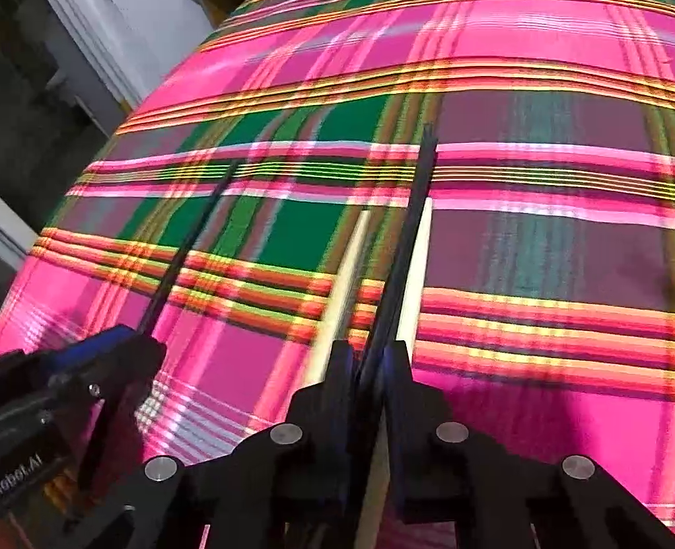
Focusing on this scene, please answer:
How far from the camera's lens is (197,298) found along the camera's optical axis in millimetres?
184

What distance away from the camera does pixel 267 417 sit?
13.9 centimetres

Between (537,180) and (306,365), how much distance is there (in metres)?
0.12

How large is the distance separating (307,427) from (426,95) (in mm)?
180

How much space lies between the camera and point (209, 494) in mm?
69

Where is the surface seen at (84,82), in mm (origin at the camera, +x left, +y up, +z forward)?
(1188, 857, 1460)

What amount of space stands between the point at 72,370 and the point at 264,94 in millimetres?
221

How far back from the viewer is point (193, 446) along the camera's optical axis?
0.469 ft

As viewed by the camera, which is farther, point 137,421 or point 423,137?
point 423,137

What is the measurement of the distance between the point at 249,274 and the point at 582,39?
233 millimetres

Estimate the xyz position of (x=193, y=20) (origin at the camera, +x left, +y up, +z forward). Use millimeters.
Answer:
(496, 830, 1098)

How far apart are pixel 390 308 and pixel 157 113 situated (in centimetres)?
31.2

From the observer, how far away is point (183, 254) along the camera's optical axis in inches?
8.06

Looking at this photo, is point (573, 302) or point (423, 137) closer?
point (573, 302)

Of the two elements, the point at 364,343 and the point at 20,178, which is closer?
the point at 364,343

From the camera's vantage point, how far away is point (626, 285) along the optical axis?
113mm

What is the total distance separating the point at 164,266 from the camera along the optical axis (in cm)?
20.5

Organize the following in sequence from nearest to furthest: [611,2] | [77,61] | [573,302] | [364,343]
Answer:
[573,302]
[364,343]
[611,2]
[77,61]

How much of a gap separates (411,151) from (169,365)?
148 millimetres

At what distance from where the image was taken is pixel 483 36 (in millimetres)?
211

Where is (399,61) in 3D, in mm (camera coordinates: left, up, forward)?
(-37, 131, 225)

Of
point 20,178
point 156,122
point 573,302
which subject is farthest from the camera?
point 20,178

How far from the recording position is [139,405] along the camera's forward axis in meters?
0.16
